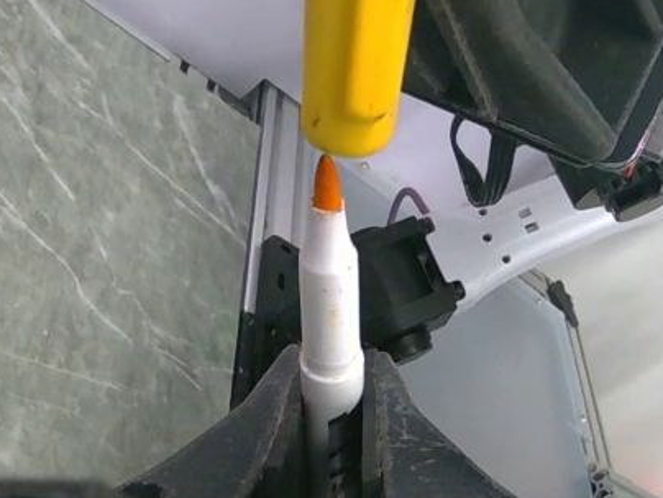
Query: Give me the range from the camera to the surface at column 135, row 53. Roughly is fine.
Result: Approx. 60 cm.
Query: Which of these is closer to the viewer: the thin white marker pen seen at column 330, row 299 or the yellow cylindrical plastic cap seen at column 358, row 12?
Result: The yellow cylindrical plastic cap.
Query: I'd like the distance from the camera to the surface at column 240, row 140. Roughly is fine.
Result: Approx. 64 cm.
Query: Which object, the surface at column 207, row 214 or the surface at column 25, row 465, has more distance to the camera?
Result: The surface at column 207, row 214.
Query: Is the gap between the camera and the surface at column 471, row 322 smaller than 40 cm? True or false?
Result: False.
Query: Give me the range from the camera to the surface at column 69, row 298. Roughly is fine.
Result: Approx. 44 cm.
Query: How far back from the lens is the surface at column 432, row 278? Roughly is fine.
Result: Approx. 44 cm.
